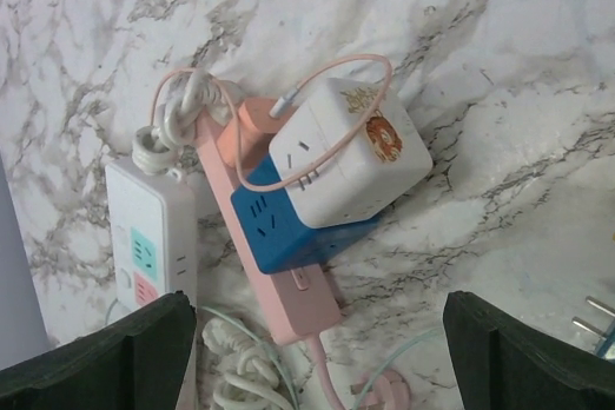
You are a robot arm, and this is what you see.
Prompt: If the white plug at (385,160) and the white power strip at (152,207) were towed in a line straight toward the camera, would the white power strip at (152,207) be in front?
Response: No.

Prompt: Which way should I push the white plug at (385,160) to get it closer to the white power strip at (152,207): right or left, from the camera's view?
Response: Left.

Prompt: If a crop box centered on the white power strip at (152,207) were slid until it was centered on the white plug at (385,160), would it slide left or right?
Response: Right.

